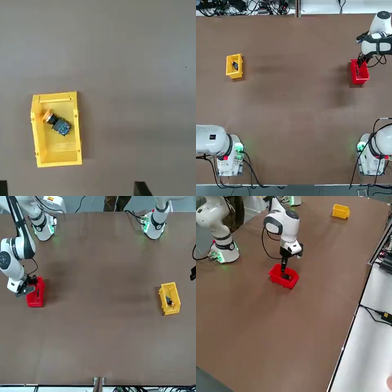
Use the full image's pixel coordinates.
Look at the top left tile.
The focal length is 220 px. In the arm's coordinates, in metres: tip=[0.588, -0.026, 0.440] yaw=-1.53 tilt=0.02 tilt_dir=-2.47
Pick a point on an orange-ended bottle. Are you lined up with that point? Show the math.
Orange-ended bottle: at (57, 123)
Spot straight below the gripper: (81, 110)
Gap right in the image ≈ -0.062 m
Gap up in the image ≈ -0.031 m
Image right, in the arm's axes = (cos(yaw), sin(yaw)) = (cos(-1.53), sin(-1.53)) = (0.041, -0.999)
Image up, in the arm's axes = (-sin(yaw), cos(yaw)) = (0.999, 0.041)
Move = gap right · image right + gap up · image up = -0.062 · (0.041, -0.999) + (-0.031) · (0.999, 0.041) = (-0.034, 0.061) m
Goal = tip + move = (0.588, -0.026) + (-0.034, 0.061) = (0.554, 0.035) m
Distance to move = √((-0.034)² + 0.061²) = 0.070 m
Lined up (within 0.02 m)? 0.070 ≥ 0.02, so no
